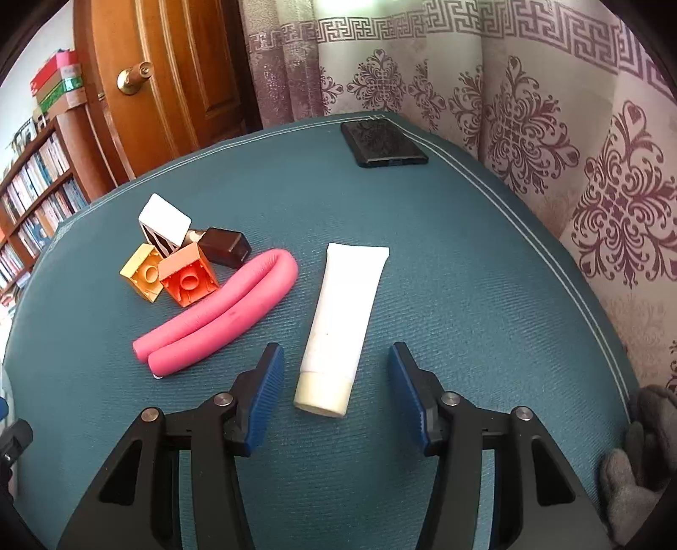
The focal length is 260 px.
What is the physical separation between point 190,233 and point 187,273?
2.08 inches

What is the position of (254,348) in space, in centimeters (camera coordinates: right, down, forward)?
(-4.5, 3.6, 13.2)

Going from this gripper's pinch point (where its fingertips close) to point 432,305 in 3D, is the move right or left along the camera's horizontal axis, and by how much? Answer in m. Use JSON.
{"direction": "right", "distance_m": 0.053}

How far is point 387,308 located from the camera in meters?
0.14

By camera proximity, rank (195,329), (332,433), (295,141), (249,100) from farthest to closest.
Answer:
(249,100) → (295,141) → (195,329) → (332,433)

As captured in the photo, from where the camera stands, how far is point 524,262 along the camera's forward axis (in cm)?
15.5

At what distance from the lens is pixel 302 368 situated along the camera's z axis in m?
0.11

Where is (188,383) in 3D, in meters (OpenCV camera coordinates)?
(-0.083, 0.057, 0.119)

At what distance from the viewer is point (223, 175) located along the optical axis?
272mm

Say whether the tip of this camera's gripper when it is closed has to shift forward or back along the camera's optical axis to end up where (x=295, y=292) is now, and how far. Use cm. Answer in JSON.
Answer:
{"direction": "forward", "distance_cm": 2.6}

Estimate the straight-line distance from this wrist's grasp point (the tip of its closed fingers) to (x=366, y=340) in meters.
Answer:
0.02

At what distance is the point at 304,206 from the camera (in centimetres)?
21.1

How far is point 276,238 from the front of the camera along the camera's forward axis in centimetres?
18.7

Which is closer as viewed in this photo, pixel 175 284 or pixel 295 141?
pixel 175 284

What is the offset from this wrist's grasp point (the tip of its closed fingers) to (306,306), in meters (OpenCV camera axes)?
(-0.019, -0.023, 0.019)

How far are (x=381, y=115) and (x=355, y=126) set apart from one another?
0.10 metres

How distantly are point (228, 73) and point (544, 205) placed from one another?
899mm

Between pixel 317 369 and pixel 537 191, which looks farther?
pixel 537 191

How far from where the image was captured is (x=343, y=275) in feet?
0.47

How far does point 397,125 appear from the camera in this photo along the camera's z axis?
345 millimetres

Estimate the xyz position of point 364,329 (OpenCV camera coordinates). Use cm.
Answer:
(1.3, 2.3, 12.6)

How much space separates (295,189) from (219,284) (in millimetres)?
118

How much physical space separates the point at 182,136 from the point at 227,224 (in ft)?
1.75

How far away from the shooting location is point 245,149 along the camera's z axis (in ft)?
1.07

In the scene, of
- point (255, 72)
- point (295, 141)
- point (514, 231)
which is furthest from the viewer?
point (255, 72)

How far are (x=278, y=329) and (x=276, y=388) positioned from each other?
1.70 inches

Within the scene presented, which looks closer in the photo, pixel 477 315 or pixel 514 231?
pixel 477 315
